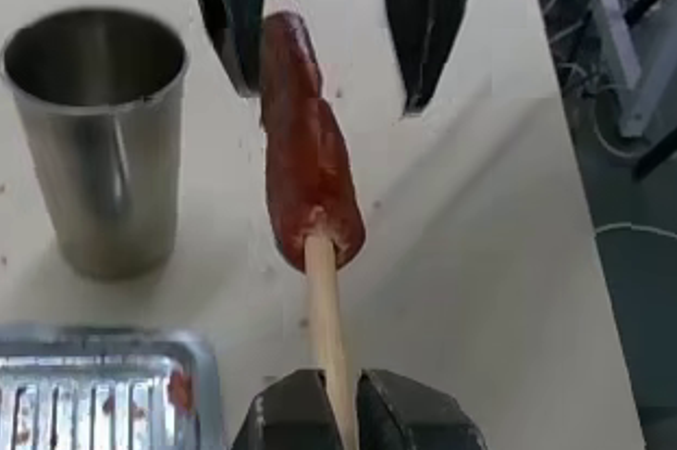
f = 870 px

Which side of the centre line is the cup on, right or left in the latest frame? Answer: left
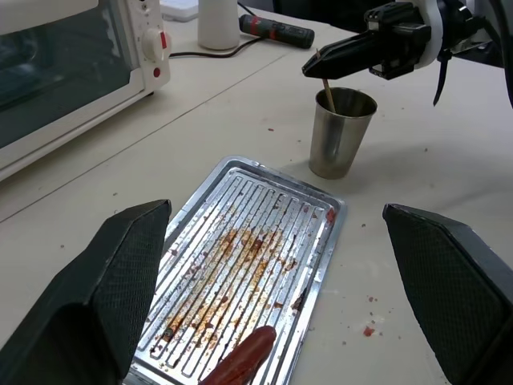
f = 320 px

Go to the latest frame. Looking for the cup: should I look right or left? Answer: right
